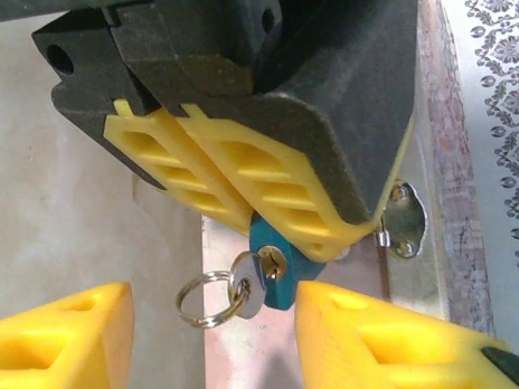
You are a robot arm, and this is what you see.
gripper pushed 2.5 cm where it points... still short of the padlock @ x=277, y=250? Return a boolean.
False
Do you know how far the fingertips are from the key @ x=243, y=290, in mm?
It's 7 mm.
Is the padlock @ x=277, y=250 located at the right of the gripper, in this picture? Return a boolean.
True
